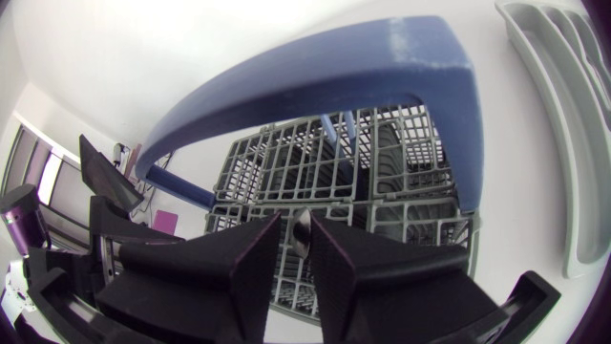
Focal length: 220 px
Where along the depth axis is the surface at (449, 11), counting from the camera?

about 0.262 m

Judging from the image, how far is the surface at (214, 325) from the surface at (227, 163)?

about 0.207 m

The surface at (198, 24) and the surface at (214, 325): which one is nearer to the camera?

the surface at (214, 325)

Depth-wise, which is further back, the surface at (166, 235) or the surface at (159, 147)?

the surface at (166, 235)

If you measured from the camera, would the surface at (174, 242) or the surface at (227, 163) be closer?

the surface at (174, 242)

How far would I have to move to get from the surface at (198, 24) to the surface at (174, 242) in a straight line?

about 0.728 m

